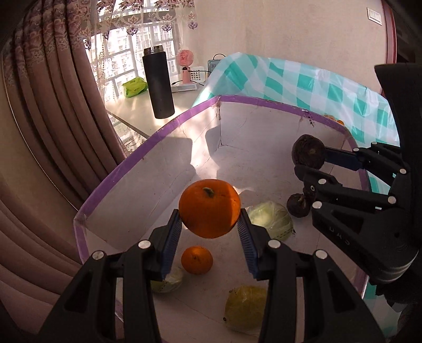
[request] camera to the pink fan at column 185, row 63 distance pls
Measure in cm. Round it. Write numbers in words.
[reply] sixty-four centimetres
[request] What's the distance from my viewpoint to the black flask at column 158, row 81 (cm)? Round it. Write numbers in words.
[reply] thirty-seven centimetres
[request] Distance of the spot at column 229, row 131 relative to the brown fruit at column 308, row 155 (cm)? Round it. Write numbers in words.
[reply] twenty centimetres
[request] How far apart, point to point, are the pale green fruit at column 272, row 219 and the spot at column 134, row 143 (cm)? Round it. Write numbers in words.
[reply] one hundred twelve centimetres
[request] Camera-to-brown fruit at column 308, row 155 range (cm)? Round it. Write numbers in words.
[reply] fifteen centimetres
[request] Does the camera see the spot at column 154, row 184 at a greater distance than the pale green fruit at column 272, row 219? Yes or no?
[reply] yes
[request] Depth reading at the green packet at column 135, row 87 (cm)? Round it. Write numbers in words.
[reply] sixty-nine centimetres
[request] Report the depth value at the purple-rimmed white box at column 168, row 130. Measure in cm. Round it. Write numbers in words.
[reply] twenty-two centimetres
